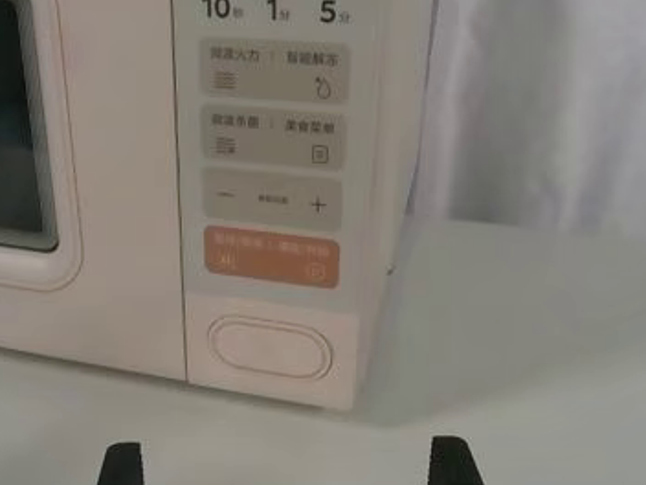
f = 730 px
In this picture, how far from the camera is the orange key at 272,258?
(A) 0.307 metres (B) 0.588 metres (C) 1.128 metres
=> (A)
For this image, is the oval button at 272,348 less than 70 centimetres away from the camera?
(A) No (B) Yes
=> (B)
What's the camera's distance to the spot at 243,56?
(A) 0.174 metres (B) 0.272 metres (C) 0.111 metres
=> (B)
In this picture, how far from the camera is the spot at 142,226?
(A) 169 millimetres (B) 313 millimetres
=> (B)
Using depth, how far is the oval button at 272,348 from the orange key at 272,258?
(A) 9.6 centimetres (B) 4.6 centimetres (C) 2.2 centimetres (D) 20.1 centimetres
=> (B)
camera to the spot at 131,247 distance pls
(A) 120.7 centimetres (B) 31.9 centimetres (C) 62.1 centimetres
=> (B)
